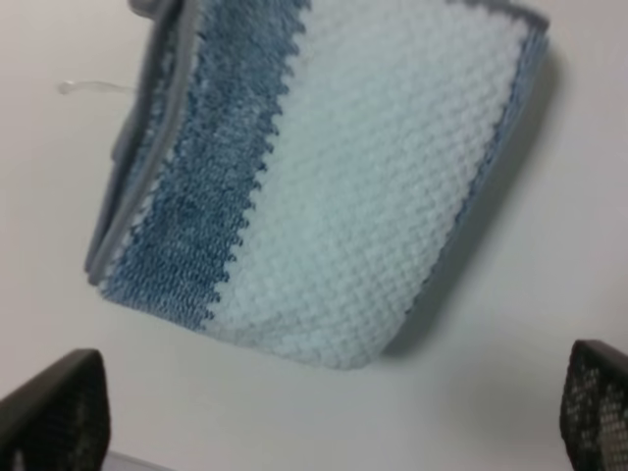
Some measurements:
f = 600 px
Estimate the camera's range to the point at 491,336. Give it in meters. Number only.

0.336

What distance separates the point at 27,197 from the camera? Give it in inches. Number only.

13.1

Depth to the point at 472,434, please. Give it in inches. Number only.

13.8

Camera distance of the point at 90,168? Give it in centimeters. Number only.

32.8

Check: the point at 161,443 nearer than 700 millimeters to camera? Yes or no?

yes

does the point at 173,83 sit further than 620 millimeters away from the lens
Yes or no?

no

